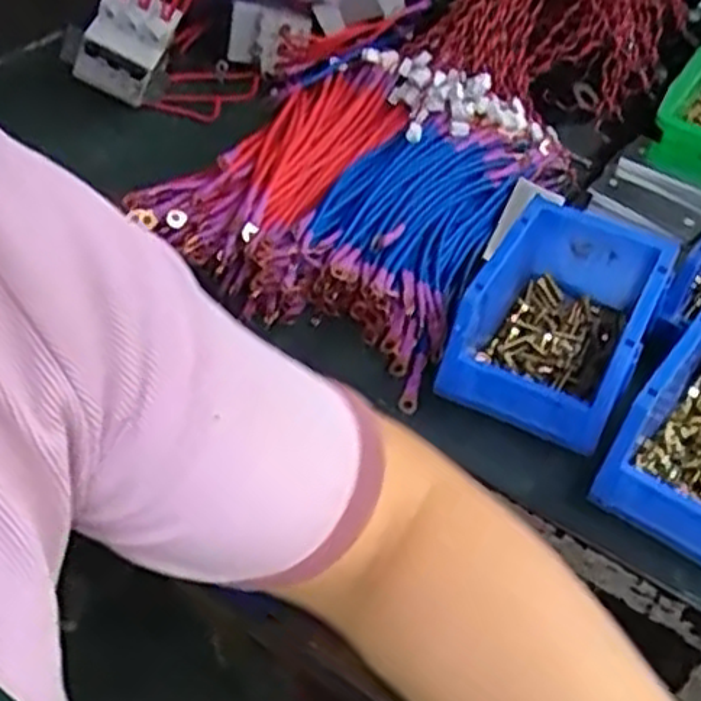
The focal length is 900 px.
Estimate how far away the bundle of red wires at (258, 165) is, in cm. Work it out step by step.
Opposite edges: (154, 231), (387, 85)
Real span ≈ 20.9 cm
Apparent span = √((387 − 154)² + (231 − 85)²) = 275 px
Depth = focal length × real span ÷ apparent span = 900 × 20.9 ÷ 275 = 68.4 cm
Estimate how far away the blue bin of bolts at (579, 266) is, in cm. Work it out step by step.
Opposite edges: (596, 214), (511, 425)
Real span ≈ 14.6 cm
Apparent span = √((596 − 511)² + (425 − 214)²) = 227 px
Depth = focal length × real span ÷ apparent span = 900 × 14.6 ÷ 227 = 57.9 cm
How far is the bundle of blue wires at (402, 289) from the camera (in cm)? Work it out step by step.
Opposite edges: (521, 165), (403, 409)
Real span ≈ 19.5 cm
Apparent span = √((521 − 403)² + (409 − 165)²) = 271 px
Depth = focal length × real span ÷ apparent span = 900 × 19.5 ÷ 271 = 64.8 cm
